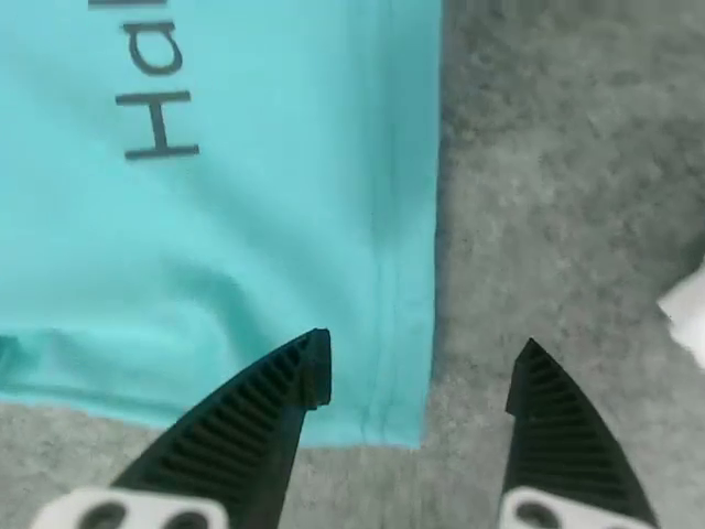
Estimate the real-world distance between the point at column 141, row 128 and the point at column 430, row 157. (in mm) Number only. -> 81
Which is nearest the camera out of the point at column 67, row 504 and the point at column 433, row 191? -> point at column 67, row 504
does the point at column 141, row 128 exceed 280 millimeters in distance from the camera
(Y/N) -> N
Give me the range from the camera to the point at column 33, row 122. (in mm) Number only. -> 139
